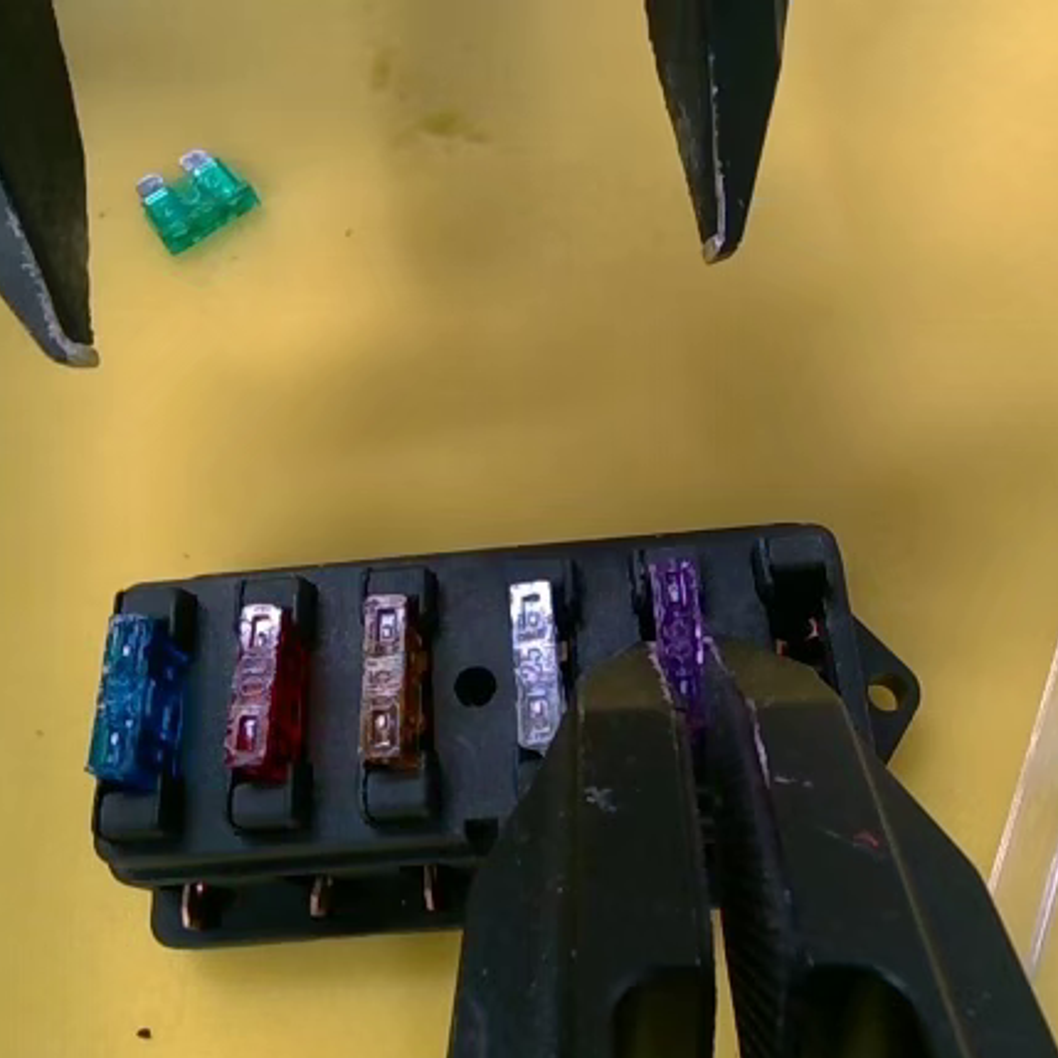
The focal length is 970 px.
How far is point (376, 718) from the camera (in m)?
0.105
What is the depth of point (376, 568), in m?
0.116
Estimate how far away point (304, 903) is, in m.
0.117
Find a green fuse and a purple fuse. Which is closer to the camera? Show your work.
Green fuse: pixel (198, 200), depth ≈ 16.3 cm
Purple fuse: pixel (672, 600), depth ≈ 10.7 cm
Comparison: 10.7 < 16.3
Closer: purple fuse
